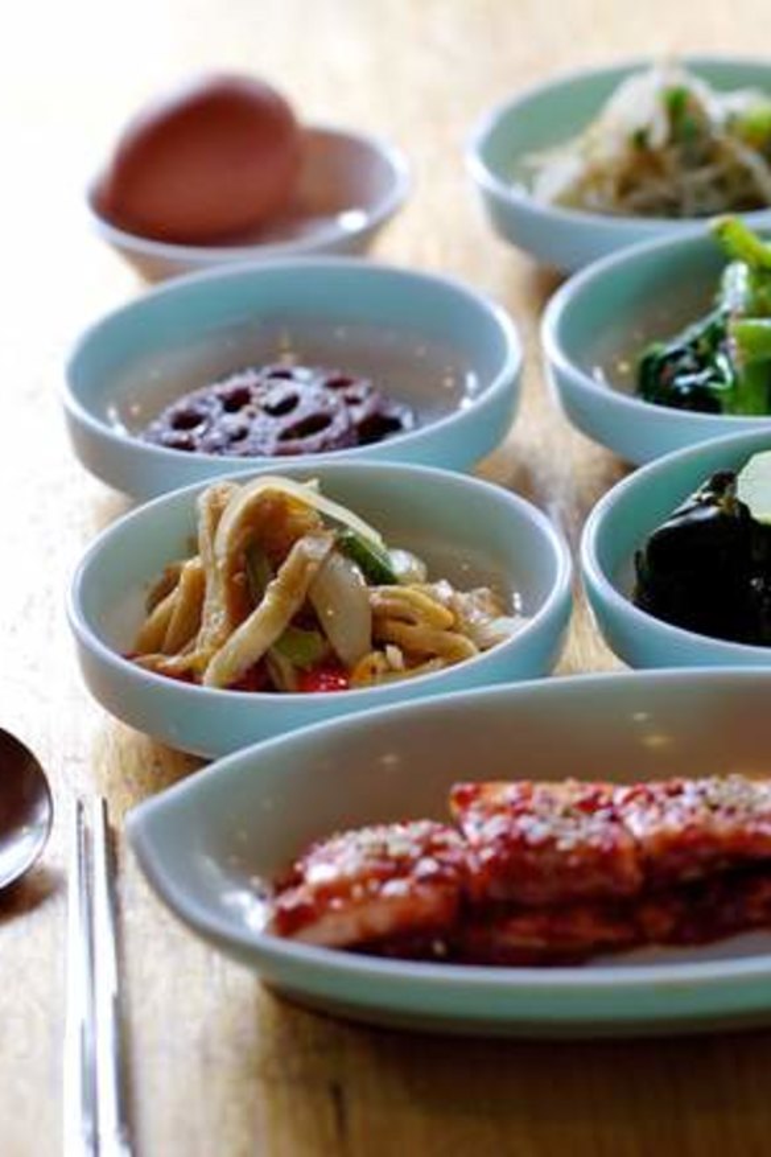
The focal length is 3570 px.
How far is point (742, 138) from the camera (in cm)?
99.0
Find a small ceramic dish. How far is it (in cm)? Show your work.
Position in the image: (405, 518)
Opposite edges: (81, 649), (568, 554)
Size in pixels = sqrt((568 - 81)^2 + (649 - 554)^2) = 496 px
Physical size ≈ 11.0 cm
Distance from the camera = focal length * physical size / size in pixels = 3570 * 11.0 / 496 = 79.2 cm
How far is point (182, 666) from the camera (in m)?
0.757
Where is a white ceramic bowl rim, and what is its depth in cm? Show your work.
Position in the image: (357, 692)
Opposite edges: (67, 609), (567, 554)
Size in pixels = sqrt((567 - 67)^2 + (609 - 554)^2) = 503 px
Physical size ≈ 10.8 cm
Distance from the camera = focal length * physical size / size in pixels = 3570 * 10.8 / 503 = 76.7 cm
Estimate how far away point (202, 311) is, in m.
0.933
